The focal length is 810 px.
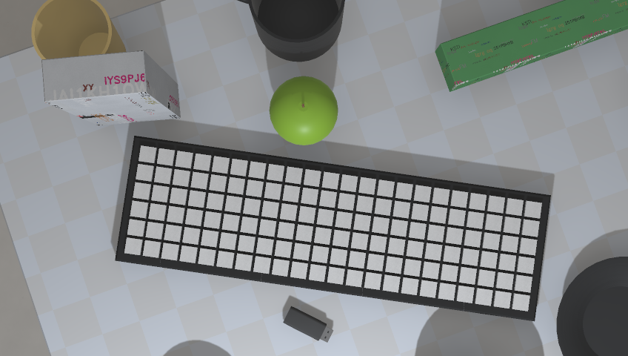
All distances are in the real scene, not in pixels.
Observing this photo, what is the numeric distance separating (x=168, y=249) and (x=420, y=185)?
0.265 metres

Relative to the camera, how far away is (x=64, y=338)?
843mm

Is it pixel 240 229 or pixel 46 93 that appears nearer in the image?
pixel 46 93

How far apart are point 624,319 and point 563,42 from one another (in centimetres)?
29.0

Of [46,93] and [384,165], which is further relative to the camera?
[384,165]

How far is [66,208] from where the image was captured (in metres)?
0.850

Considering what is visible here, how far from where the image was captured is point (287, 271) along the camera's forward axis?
0.829 meters

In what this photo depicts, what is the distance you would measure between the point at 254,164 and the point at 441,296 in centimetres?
23.3

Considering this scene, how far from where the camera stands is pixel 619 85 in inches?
33.66

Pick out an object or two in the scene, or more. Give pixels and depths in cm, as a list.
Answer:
- keyboard (333, 228): 83.4 cm
- plug (307, 325): 83.4 cm

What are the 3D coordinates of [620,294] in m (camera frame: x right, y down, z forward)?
(0.317, 0.120, 0.840)

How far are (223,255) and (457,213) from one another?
243mm

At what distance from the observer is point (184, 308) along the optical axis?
84.4 centimetres

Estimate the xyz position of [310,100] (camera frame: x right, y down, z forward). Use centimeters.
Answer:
(-0.3, -7.5, 79.2)

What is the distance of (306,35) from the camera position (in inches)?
33.64

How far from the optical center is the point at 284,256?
32.67 inches

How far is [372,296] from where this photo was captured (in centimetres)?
83.1
